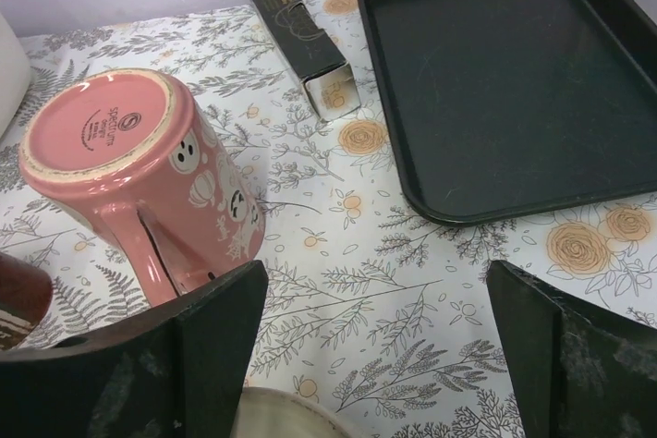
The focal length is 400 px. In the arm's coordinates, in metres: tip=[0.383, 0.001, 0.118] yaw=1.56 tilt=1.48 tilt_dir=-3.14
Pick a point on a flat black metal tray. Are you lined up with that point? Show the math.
Flat black metal tray: pixel (537, 105)
Going straight down, the gripper lands at: (395, 354)
Gap right in the picture ~ 0.123 m
Gap up in the picture ~ 0.198 m
Picture right, in the arm's axes = (cos(yaw), sin(yaw)) = (cos(1.56), sin(1.56)) = (0.011, 1.000)
Picture up, in the arm's axes = (-sin(yaw), cos(yaw)) = (-1.000, 0.011)
Move = gap right * picture right + gap up * picture up = 0.123 * (0.011, 1.000) + 0.198 * (-1.000, 0.011) = (-0.197, 0.125) m
Goal = tip + move = (0.383, 0.001) + (-0.197, 0.125) = (0.186, 0.126) m
Distance to move = sqrt((-0.197)**2 + 0.125**2) = 0.233 m
Lined up (within 0.02 m)? 0.233 >= 0.02, so no
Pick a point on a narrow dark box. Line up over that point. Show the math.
Narrow dark box: pixel (306, 50)
Going straight down, the gripper lands at: (395, 354)
Gap right in the picture ~ -0.063 m
Gap up in the picture ~ 0.226 m
Picture right, in the arm's axes = (cos(yaw), sin(yaw)) = (cos(1.56), sin(1.56)) = (0.011, 1.000)
Picture up, in the arm's axes = (-sin(yaw), cos(yaw)) = (-1.000, 0.011)
Move = gap right * picture right + gap up * picture up = -0.063 * (0.011, 1.000) + 0.226 * (-1.000, 0.011) = (-0.227, -0.061) m
Goal = tip + move = (0.383, 0.001) + (-0.227, -0.061) = (0.156, -0.060) m
Distance to move = sqrt((-0.227)**2 + (-0.061)**2) = 0.235 m
Lined up before the move (within 0.02 m)? 0.235 >= 0.02, so no
